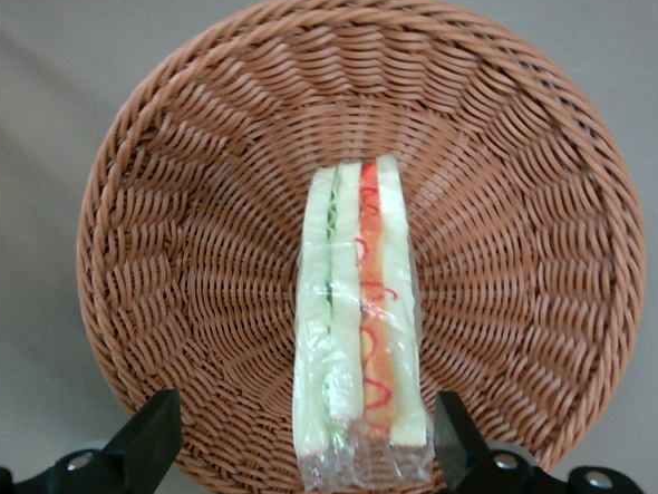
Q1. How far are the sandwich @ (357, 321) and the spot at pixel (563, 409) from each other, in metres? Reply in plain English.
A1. Somewhere around 0.140 m.

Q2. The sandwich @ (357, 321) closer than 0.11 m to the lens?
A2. no

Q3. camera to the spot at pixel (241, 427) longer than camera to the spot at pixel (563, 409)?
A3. yes

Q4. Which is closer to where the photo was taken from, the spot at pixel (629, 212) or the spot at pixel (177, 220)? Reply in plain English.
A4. The spot at pixel (629, 212), I think.

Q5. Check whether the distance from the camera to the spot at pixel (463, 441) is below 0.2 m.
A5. yes

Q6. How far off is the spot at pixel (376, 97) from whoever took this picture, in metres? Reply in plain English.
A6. That's 0.242 m.

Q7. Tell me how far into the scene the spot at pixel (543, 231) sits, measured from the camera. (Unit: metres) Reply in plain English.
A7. It's about 0.238 m away.

